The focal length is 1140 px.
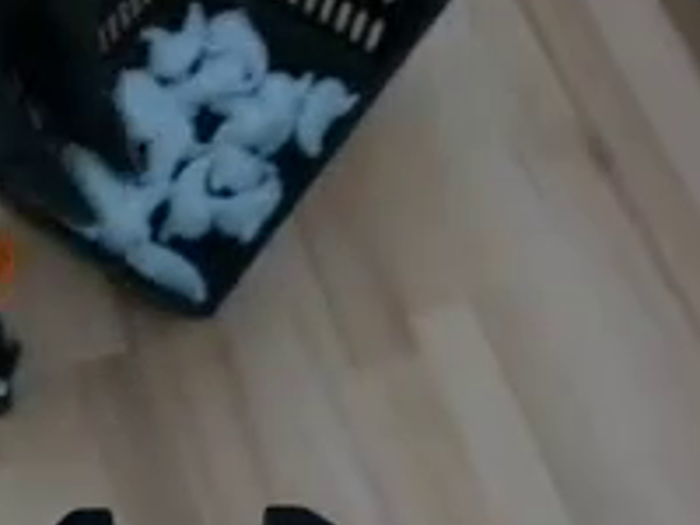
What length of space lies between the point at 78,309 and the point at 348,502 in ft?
0.371

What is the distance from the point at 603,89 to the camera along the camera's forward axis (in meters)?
0.465

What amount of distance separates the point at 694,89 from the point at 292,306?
0.176m

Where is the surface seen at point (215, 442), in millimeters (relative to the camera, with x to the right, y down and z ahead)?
(-46, 60, 381)

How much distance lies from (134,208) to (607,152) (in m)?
0.175

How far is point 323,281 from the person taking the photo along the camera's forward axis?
1.354 ft

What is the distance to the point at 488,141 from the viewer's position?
447 millimetres

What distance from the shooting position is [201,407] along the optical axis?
0.386 meters

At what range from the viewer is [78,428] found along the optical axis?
37.5cm

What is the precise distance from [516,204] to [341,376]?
93mm

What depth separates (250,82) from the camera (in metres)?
0.429

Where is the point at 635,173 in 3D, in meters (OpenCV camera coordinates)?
(0.099, -0.031, 0.451)

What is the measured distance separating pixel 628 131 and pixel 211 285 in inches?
6.60

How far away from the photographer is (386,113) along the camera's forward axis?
445 mm

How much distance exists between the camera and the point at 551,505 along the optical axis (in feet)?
1.288

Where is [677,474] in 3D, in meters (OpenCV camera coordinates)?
(0.104, 0.071, 0.404)

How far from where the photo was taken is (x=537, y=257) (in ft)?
1.411
